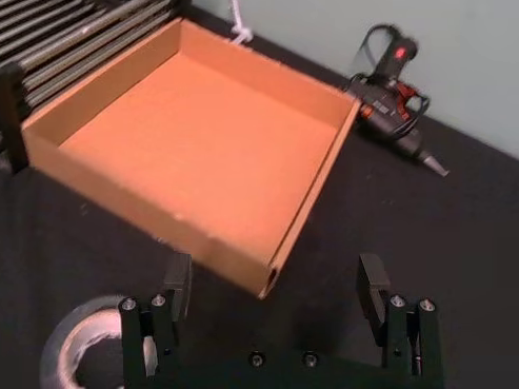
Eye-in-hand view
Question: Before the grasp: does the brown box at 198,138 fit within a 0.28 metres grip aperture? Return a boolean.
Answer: True

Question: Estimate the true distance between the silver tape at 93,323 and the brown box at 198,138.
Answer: 17.0 centimetres.

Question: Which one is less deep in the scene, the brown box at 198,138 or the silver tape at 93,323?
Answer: The silver tape.

